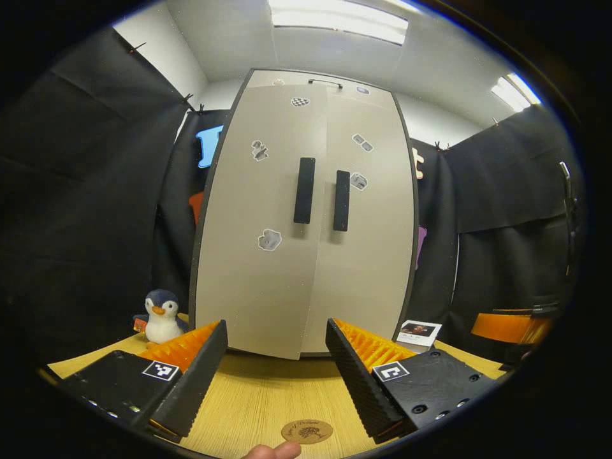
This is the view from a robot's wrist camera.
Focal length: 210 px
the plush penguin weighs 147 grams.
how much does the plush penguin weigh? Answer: 147 grams
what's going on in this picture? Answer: a gripper with two jaws is in front of a closed beige cabinet on a wooden surface, with a plush penguin to the left and black fabric around the sides.
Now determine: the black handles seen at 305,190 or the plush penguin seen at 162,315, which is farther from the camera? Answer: the plush penguin
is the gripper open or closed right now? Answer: it's open.
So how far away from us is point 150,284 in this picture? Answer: 879 millimetres
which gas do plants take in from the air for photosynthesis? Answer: carbon dioxide
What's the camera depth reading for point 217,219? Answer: 389 millimetres
